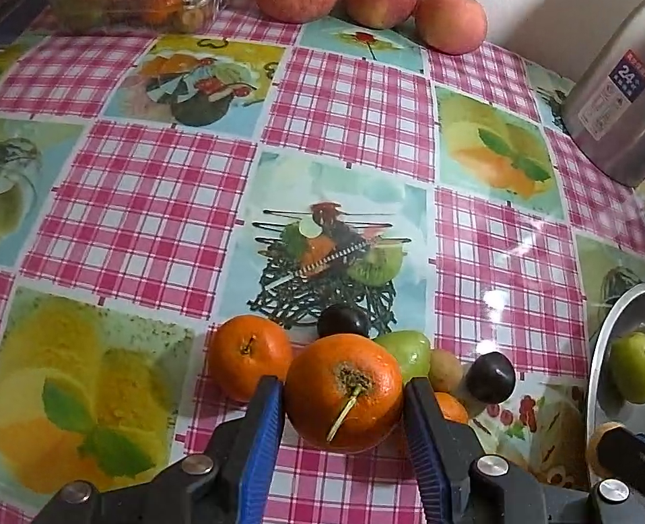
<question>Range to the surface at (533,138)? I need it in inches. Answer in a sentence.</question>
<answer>From where the picture was taken, the surface at (533,138) is about 13.1 inches away.</answer>
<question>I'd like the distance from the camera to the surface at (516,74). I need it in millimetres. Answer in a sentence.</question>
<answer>From the viewpoint of this photo, the surface at (516,74) is 391 millimetres away.</answer>
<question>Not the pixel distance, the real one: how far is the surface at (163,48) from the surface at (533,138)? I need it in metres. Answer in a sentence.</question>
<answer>Between the surface at (163,48) and the surface at (533,138), the distance is 0.338 metres.</answer>
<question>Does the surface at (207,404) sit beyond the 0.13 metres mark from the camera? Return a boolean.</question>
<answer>True</answer>
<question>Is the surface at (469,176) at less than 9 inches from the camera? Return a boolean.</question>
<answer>False</answer>
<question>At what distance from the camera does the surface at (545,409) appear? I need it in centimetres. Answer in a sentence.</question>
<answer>The surface at (545,409) lies at roughly 22.0 centimetres from the camera.</answer>
